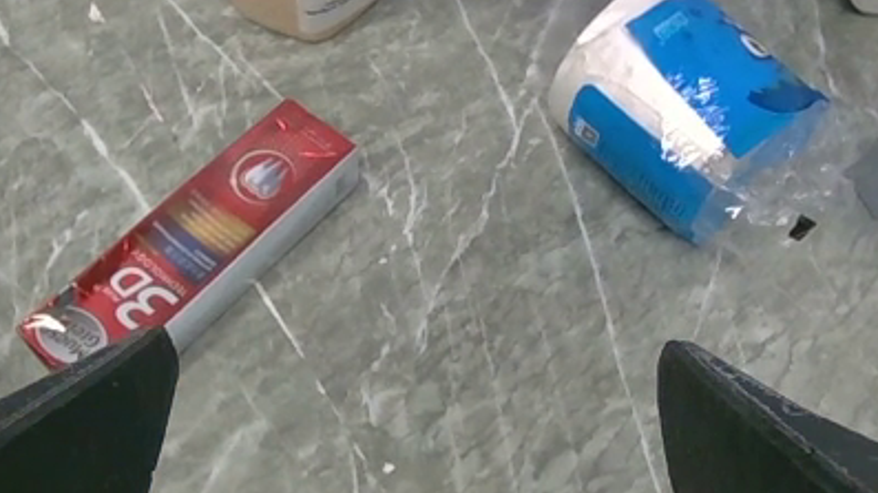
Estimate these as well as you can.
Question: How far left or right of the fingertips is the flat red box at 195,239 (mm)? Digits only. Count right as positive.
Answer: -130

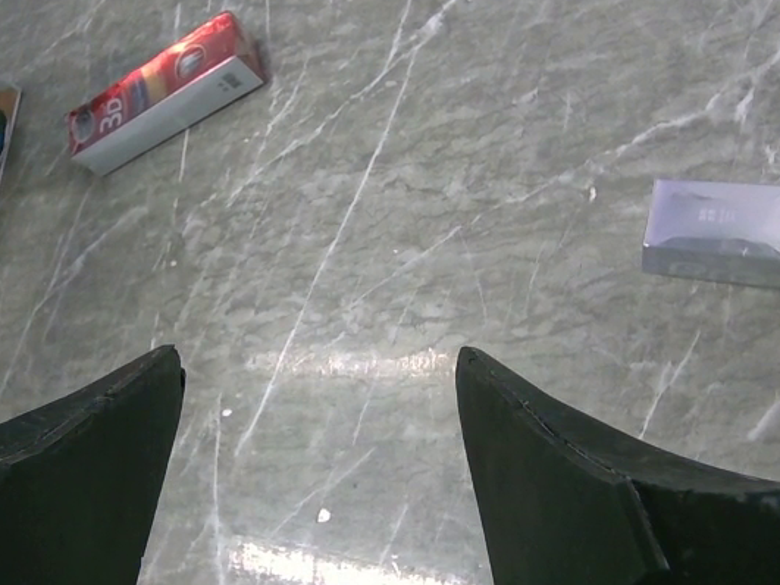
Question: How far left or right of the fingertips is the flat red box at 165,88 (mm)? Digits only. Use signs: + is right.
Answer: -147

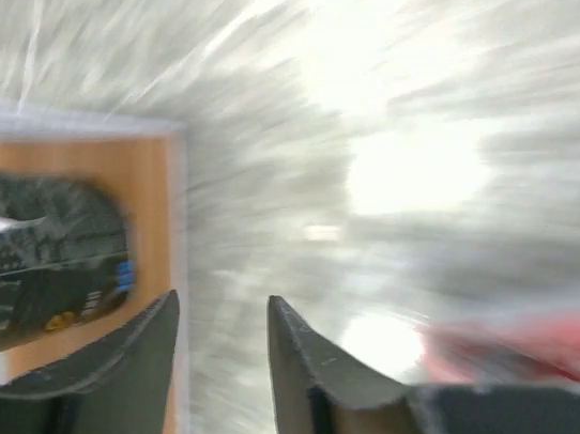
Question: How far left or right of the fingertips is the lowest wooden board at 85,167 (mm)? Digits only. Count right as positive.
Answer: -100

